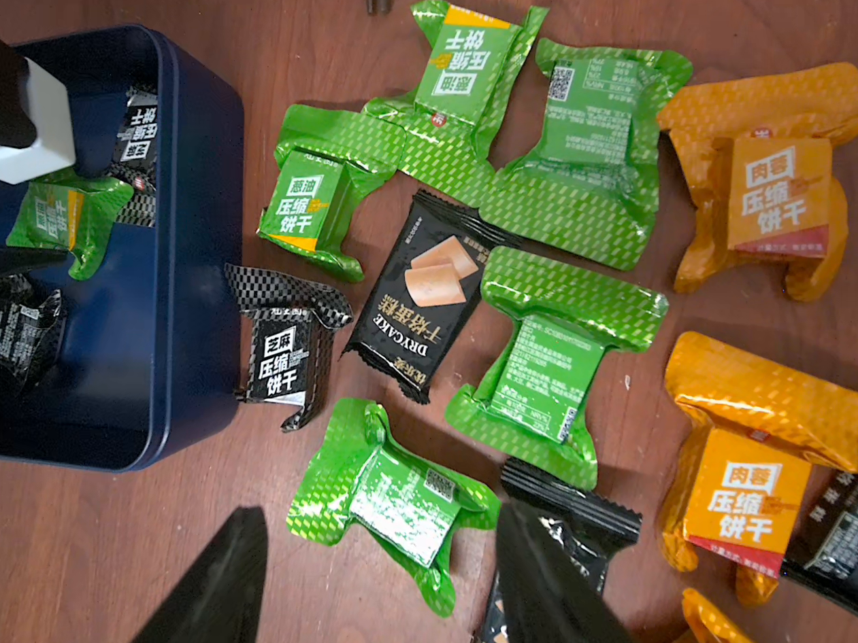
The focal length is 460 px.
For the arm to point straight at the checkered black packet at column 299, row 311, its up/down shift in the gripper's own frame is 22 mm down.
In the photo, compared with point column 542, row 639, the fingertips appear higher.
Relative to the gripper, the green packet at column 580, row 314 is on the right.
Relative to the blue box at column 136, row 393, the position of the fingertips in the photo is lower.
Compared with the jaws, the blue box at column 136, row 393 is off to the left.
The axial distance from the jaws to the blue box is 140 mm.
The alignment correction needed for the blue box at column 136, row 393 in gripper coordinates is 144 mm left and 82 mm down.
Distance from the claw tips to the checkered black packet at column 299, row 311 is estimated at 133 mm.
